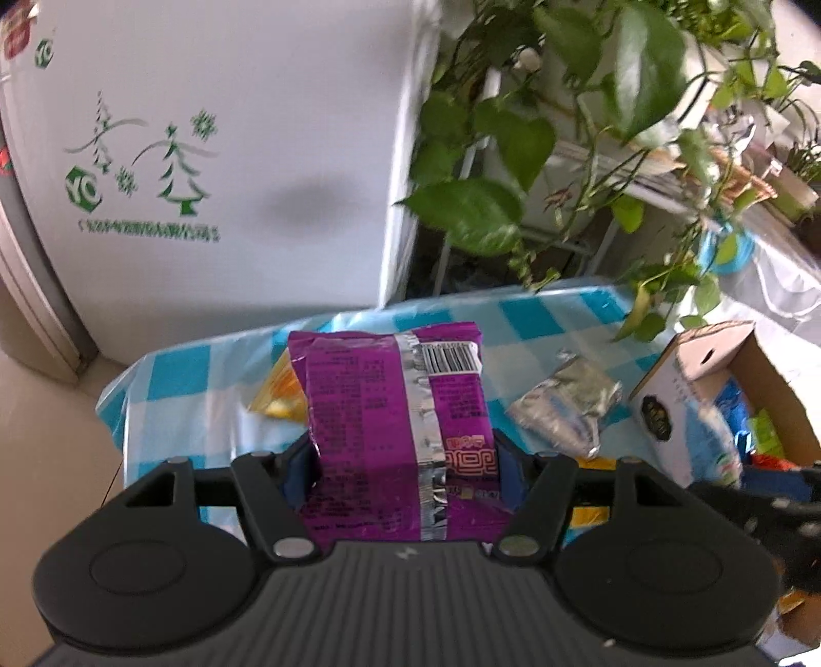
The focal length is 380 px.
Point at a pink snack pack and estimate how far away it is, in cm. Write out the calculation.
Location: (397, 411)
Opposite edges: (314, 442), (491, 428)
Apparent size = √((491 − 314)² + (442 − 428)²) = 178 px
True size ≈ 5.9 cm
Depth = focal length × true size / apparent size = 380 × 5.9 / 178 = 12.6 cm
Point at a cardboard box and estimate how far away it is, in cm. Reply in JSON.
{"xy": [699, 359], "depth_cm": 27.7}
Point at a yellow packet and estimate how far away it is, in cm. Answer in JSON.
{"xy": [280, 397], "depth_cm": 25.4}
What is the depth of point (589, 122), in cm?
22.0
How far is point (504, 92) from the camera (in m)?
0.29
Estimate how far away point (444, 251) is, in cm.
57.8
